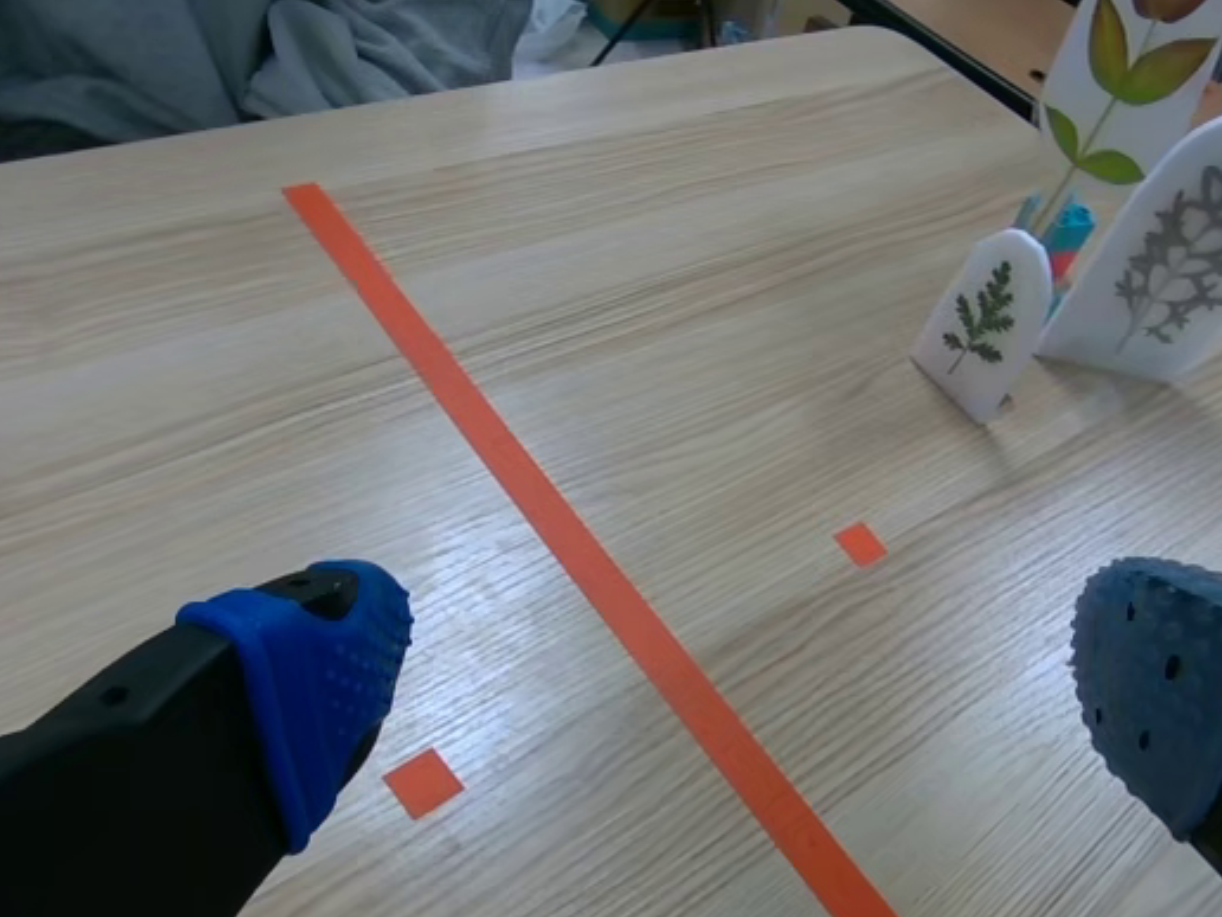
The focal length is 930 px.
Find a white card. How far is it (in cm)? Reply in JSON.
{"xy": [974, 349], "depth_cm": 47.2}
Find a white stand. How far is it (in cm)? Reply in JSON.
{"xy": [1168, 273], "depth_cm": 47.9}
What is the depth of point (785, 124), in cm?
63.8
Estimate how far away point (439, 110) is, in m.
0.56
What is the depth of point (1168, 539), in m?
0.47
